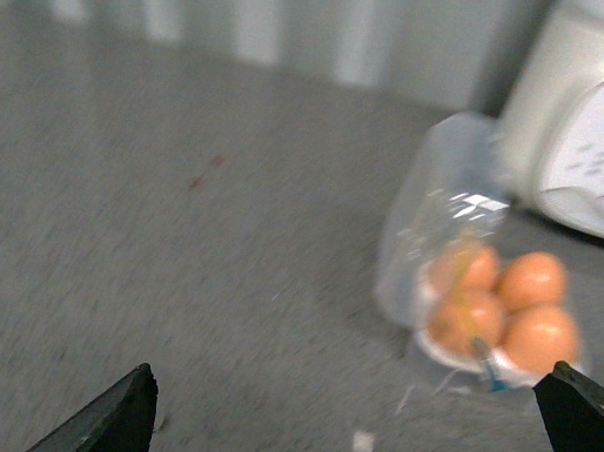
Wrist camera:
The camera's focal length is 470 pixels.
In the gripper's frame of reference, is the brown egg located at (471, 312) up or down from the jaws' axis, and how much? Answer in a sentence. It's 74 mm down in the gripper's frame.
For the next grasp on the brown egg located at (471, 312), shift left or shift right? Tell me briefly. Going by the photo, right.
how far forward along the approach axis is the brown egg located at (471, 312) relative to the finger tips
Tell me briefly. The brown egg located at (471, 312): 136 mm.
